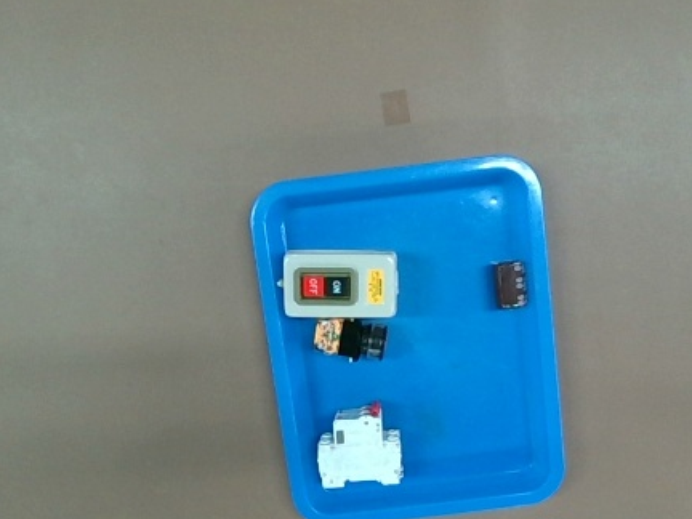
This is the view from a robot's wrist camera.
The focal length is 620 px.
the blue tray at <466, 374>_width:
262 millimetres
sensor-to-blue tray at <466, 374> distance:
611 millimetres
